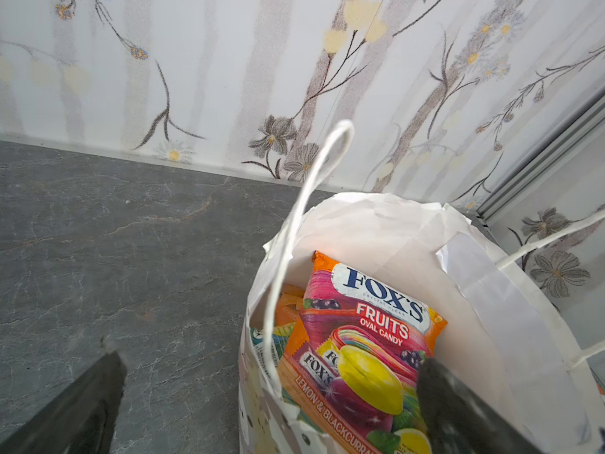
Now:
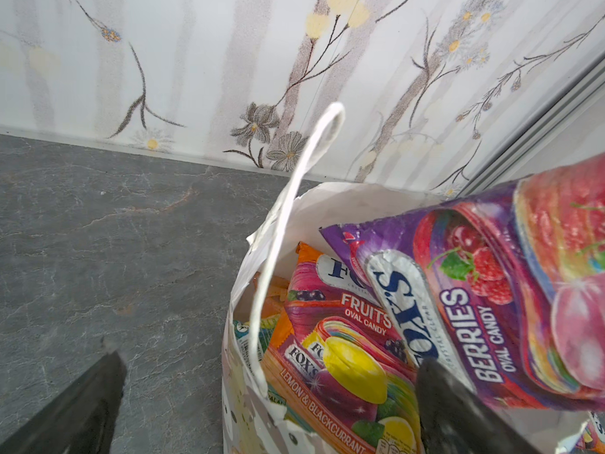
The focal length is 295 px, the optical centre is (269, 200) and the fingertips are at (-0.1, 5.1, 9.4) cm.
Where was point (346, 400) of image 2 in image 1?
[360, 409]
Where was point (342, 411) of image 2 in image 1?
[357, 421]
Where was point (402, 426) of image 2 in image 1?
[419, 438]
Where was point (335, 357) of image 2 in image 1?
[349, 366]
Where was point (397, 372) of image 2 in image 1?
[414, 383]
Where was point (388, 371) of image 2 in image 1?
[404, 382]
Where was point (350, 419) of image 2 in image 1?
[364, 429]
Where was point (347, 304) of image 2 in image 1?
[362, 313]
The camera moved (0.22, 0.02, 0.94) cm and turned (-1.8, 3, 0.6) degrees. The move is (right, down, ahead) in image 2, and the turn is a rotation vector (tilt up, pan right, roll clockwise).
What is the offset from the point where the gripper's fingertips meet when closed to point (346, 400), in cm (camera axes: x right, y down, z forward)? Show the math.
Match in image 1: (360, 409)
Lens distortion: small
Corrected for the turn = (360, 409) rotated by (1.8, -3, -0.6) degrees = (344, 392)
Disparity in y = 392 − 400 = -8 px, too small to triangulate
Depth ≈ 19.6 cm
Right of the camera ≈ 5.0 cm
Down from the camera ≈ 12.4 cm
From the fingertips = (right, down, depth) − fingertips = (5.0, 12.4, 19.6) − (-0.1, 5.1, 9.4) = (5.1, 7.3, 10.2) cm
Would the fingertips close on that exact spot? no
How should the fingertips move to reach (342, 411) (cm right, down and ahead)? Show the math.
Match in image 1: (357, 421)
Lens distortion: small
Corrected for the turn = (357, 421) rotated by (1.8, -3, -0.6) degrees = (341, 403)
Disparity in y = 403 − 411 = -8 px, too small to triangulate
Depth ≈ 19.3 cm
Right of the camera ≈ 4.8 cm
Down from the camera ≈ 12.9 cm
From the fingertips = (right, down, depth) − fingertips = (4.8, 12.9, 19.3) − (-0.1, 5.1, 9.4) = (4.9, 7.8, 9.9) cm
Would the fingertips close on that exact spot? no
